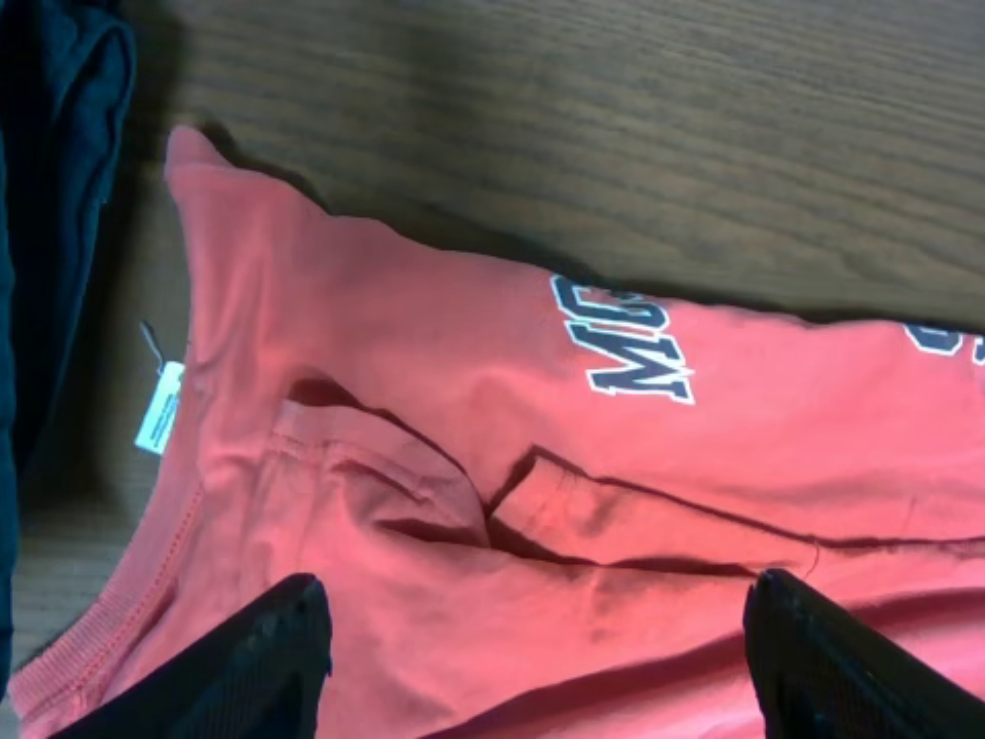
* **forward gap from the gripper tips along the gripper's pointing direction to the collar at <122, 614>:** 9.7 cm
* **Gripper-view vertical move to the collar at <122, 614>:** down
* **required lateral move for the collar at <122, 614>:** left
